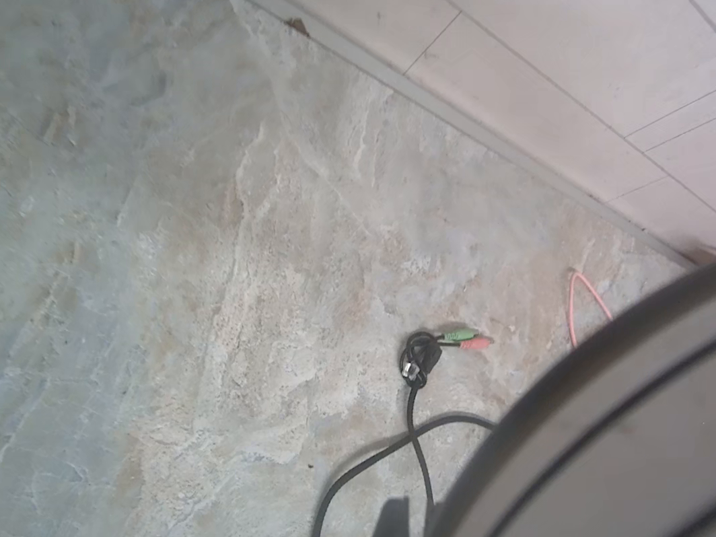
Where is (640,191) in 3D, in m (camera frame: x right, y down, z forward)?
(0.368, -0.093, 0.544)

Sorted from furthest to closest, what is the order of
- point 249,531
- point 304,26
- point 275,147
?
point 304,26
point 275,147
point 249,531

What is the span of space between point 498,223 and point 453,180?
0.216ft

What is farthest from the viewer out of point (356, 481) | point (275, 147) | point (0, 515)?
point (275, 147)

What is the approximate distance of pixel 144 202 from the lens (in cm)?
29.4

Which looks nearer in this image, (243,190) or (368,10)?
(243,190)

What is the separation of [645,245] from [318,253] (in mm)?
480

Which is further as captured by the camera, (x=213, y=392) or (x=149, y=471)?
(x=213, y=392)

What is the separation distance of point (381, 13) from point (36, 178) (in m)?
0.282

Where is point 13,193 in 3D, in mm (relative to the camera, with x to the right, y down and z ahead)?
(-182, -38, 264)

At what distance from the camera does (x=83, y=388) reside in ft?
0.857

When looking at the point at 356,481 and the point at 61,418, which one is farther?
the point at 356,481

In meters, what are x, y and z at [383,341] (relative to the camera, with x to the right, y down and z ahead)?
(0.021, 0.053, 0.353)

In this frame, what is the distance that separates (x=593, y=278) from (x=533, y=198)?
0.119 meters

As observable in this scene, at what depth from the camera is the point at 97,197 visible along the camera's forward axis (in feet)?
0.927

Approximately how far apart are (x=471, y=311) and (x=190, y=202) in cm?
24.4

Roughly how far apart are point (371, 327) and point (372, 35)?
25.1 cm

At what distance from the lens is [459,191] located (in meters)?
0.425

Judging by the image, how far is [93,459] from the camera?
10.11 inches

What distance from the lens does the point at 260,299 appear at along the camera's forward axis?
31.5 centimetres

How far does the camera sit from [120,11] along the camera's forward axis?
311 mm

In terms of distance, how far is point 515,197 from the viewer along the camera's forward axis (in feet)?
1.517

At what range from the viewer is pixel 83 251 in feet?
0.899
